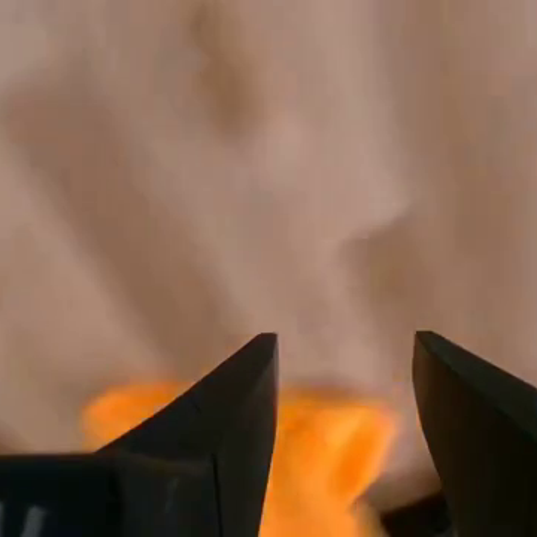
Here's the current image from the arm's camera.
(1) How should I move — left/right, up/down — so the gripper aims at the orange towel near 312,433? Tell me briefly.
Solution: Adjust 1cm to the left and 12cm down.
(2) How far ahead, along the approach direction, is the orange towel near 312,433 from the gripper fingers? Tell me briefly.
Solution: 11cm or so.
